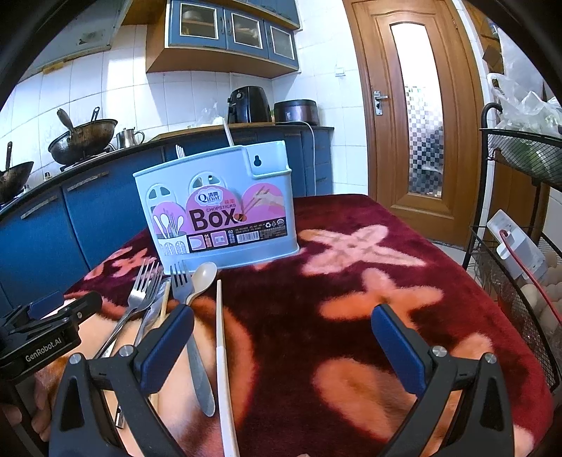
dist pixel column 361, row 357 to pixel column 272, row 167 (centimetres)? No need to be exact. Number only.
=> 25
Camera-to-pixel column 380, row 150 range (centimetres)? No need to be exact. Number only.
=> 129
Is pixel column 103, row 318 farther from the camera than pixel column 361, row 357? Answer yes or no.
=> yes
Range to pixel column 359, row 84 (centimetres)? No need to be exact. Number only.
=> 114
